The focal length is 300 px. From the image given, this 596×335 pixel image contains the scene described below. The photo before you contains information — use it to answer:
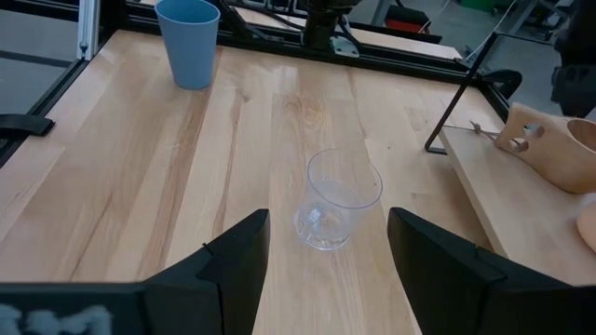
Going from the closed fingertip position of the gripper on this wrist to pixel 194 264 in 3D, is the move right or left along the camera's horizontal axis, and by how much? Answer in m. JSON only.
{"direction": "left", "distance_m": 0.033}

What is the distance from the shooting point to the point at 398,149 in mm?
452

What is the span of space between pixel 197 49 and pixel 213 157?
0.498 ft

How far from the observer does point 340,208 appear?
25.6 centimetres

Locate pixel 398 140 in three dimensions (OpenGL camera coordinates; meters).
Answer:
(0.153, 0.043, -0.466)

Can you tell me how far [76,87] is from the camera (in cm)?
40.8

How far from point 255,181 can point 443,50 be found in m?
0.616

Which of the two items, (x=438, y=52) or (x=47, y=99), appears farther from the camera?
(x=438, y=52)

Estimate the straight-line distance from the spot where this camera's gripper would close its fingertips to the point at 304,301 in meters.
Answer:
0.199

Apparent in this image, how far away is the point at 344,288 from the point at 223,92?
0.331 m

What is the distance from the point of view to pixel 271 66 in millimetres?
536

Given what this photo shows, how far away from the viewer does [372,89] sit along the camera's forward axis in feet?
1.810

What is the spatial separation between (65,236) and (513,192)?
49.0cm

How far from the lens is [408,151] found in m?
0.453

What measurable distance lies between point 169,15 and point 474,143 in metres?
0.456

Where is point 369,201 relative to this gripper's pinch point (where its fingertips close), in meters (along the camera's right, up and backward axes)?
(0.055, -0.012, -0.171)

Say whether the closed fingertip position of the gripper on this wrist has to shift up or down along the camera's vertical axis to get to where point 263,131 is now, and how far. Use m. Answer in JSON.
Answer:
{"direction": "up", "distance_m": 0.070}

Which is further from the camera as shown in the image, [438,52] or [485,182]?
[438,52]

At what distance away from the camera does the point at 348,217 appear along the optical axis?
26.6 cm

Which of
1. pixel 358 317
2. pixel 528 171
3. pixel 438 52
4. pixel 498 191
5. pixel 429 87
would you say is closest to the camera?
pixel 358 317

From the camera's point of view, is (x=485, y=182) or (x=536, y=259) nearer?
(x=536, y=259)

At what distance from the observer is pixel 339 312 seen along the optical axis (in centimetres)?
27.7

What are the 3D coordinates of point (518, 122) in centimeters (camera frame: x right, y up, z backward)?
(29.1, 6.2, -39.5)

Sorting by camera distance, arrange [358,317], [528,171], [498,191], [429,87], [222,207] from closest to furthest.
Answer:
1. [358,317]
2. [222,207]
3. [498,191]
4. [528,171]
5. [429,87]

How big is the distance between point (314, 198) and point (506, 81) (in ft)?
1.945

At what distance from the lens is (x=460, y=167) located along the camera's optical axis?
0.384m

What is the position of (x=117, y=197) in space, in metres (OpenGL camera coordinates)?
(-0.189, -0.030, -0.310)
